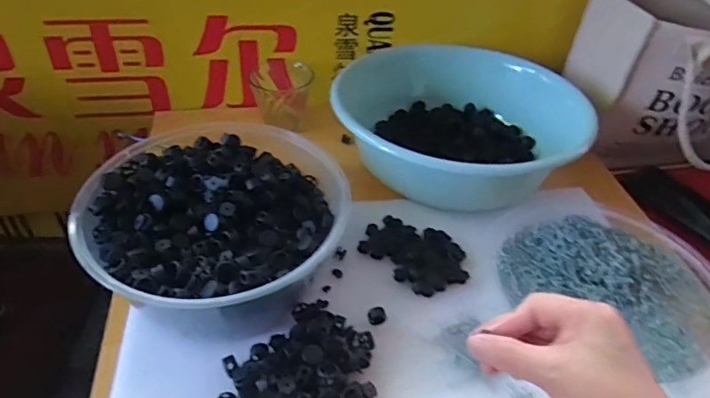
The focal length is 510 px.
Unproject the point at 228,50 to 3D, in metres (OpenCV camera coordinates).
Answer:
(-0.181, -0.212, 0.731)

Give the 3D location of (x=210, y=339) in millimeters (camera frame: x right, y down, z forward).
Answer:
(-134, 131, 474)

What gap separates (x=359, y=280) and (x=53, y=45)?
54.2 cm

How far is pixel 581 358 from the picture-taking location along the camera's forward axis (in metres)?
0.31

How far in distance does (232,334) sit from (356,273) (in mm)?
141

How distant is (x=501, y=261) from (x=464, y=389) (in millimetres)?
154

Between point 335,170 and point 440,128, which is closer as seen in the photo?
point 335,170

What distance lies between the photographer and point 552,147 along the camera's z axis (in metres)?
0.68

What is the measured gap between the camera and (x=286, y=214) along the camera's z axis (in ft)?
1.67

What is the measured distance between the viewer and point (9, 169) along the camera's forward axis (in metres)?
0.82

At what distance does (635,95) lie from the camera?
27.05 inches

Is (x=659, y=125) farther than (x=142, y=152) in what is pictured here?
Yes

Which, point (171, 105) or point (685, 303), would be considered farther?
point (171, 105)

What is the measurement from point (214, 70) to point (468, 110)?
37.7cm

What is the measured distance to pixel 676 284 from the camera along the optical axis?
0.54 m

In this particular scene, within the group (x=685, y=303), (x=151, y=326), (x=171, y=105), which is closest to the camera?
(x=151, y=326)

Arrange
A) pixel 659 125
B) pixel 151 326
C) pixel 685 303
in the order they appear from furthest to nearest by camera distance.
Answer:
pixel 659 125
pixel 685 303
pixel 151 326

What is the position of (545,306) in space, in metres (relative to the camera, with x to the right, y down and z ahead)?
(0.132, 0.074, 0.353)

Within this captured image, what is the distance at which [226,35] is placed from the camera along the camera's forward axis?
2.351ft

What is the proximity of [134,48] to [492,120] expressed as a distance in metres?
0.52

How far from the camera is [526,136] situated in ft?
2.37

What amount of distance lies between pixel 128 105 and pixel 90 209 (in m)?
0.35

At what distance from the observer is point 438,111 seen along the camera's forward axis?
0.77 meters
